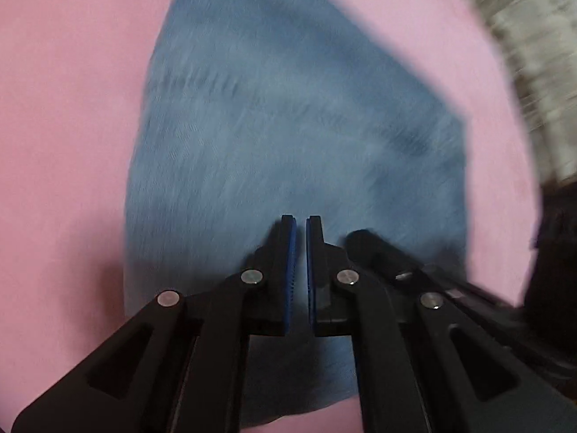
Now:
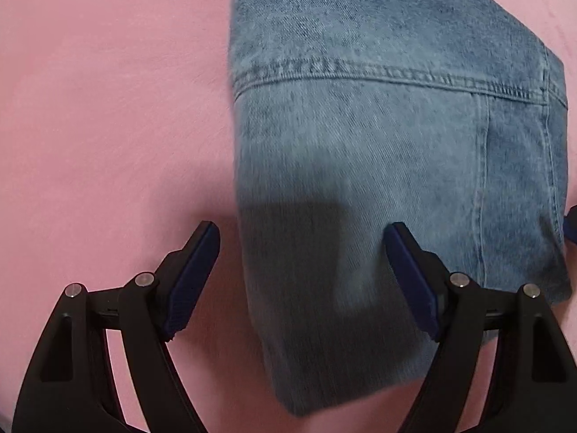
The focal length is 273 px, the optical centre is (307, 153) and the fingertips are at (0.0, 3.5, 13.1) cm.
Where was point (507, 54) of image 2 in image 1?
[406, 107]
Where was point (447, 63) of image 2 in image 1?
[343, 104]
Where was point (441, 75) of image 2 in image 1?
[336, 113]
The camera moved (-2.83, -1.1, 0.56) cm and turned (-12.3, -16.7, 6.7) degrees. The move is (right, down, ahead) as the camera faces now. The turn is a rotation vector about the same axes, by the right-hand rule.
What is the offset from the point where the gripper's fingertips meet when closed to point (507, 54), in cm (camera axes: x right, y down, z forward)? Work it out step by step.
In image 1: (406, 107)
Lens distortion: too large to triangulate
Estimated depth ~ 16.4 cm
Right of the camera ~ 16.0 cm
Down from the camera ~ -7.9 cm
From the fingertips = (right, down, depth) - fingertips = (16.0, -7.9, 16.4) - (0.0, 3.5, 13.1) = (16.0, -11.4, 3.3) cm
Between the fingers? no
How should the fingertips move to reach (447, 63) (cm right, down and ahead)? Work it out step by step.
In image 1: (343, 104)
Lens distortion: too large to triangulate
Estimated depth ~ 14.8 cm
Right of the camera ~ 8.7 cm
Down from the camera ~ -5.6 cm
From the fingertips = (right, down, depth) - fingertips = (8.7, -5.6, 14.8) - (0.0, 3.5, 13.1) = (8.7, -9.1, 1.7) cm
Between the fingers? no
